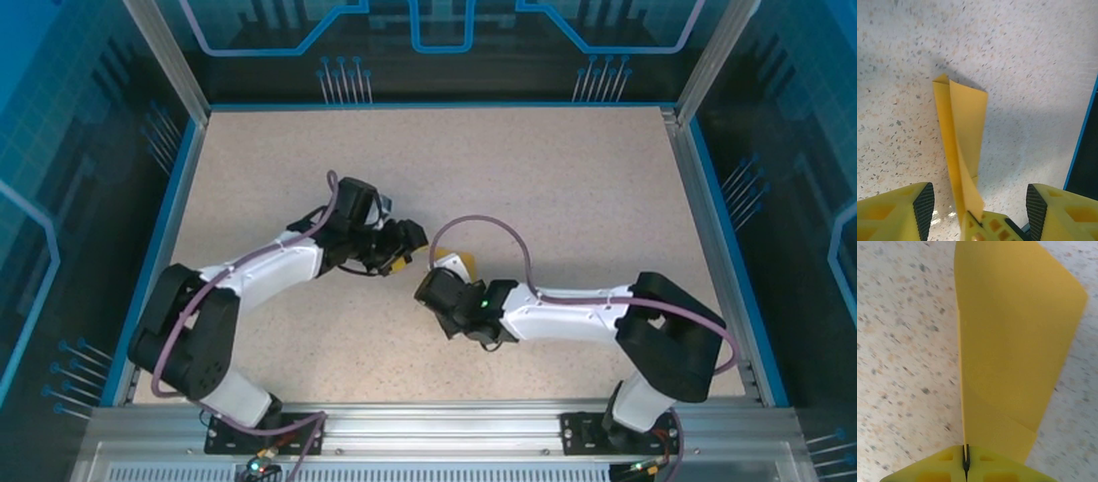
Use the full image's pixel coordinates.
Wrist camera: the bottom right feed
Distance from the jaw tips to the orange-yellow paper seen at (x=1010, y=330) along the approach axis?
roughly 69 mm
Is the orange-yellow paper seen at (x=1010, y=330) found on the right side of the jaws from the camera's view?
yes
